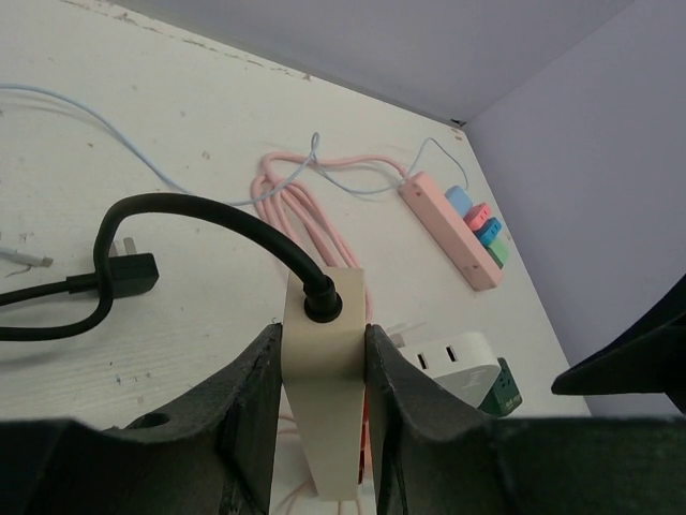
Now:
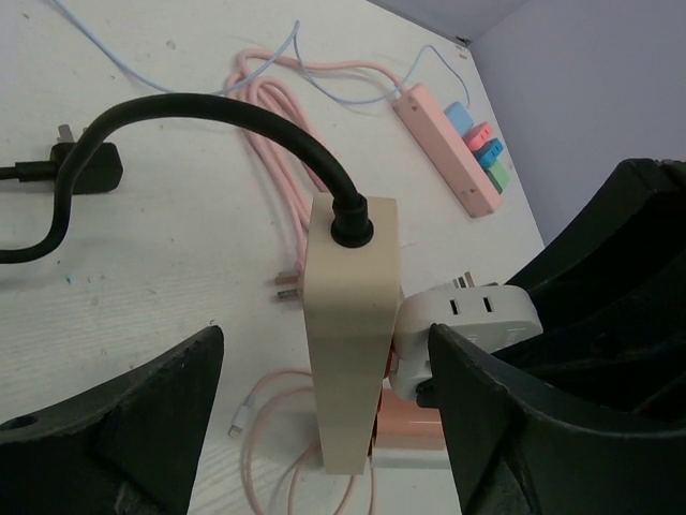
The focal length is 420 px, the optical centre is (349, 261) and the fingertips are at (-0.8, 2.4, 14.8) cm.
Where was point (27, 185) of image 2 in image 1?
[74, 295]
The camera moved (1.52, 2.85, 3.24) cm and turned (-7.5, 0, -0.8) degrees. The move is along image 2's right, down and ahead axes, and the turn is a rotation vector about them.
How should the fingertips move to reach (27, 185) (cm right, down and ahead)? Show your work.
Same point in image 1: (74, 295)
Lens distortion: small
Without the rotation = (74, 295) rotated by (7.5, 0, 0.8) degrees = (74, 236)
Disparity in y = 236 - 185 = 51 px
Pixels from centre = 236 - 261 = -25 px
Depth = (focal length · move down - pixels from centre · move ahead) / disparity = (420 · 2.85 - (-25) · 3.24) / 51 = (1197 - (-81)) / 51 = 1278 / 51 = 25.1 cm
Right of the camera ≈ -19.6 cm
Down from the camera ≈ -4.6 cm
From the fingertips = (right, down, depth) - fingertips = (-19.6, -4.6, 25.1) - (-0.8, 2.4, 14.8) = (-18.8, -7.0, 10.3) cm
Would closing now pinch that exact spot? no
